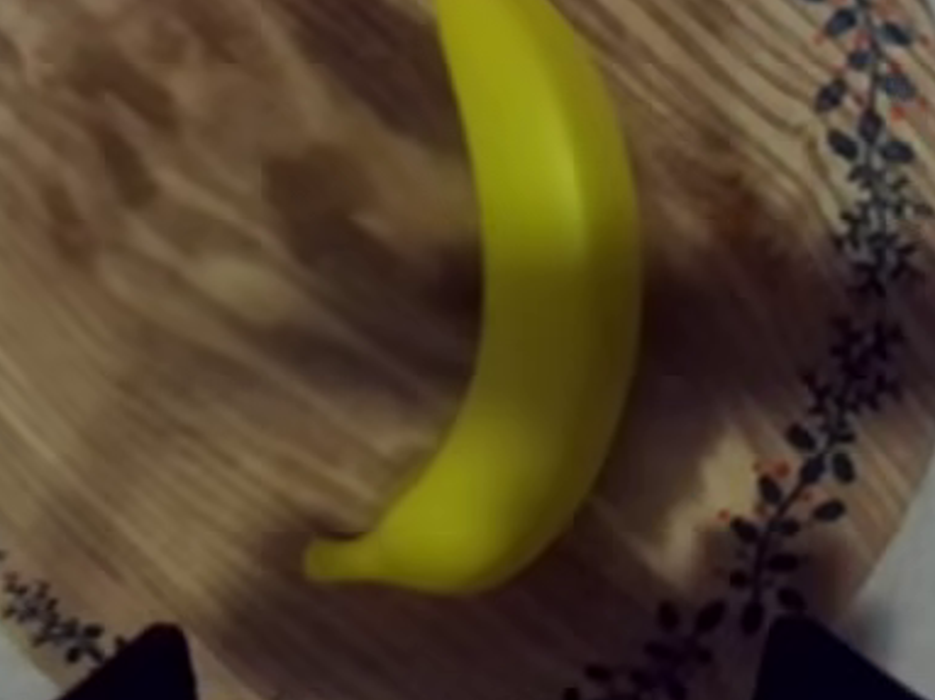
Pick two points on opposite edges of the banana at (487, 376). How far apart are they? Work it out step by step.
Physical span ≈ 13.1 cm
Opposite edges: (441, 592), (565, 20)
Span in the image = sqrt((565 - 441)^2 + (592 - 20)^2) = 585 px
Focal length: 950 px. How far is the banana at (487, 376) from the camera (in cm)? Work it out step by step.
Depth = focal length * physical span / span in the image = 950 * 13.1 / 585 = 21.3 cm
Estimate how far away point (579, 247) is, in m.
0.175
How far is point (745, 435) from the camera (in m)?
0.208
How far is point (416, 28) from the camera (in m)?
0.210
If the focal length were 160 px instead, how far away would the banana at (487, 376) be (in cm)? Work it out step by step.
Depth = focal length * physical span / span in the image = 160 * 13.1 / 585 = 3.6 cm
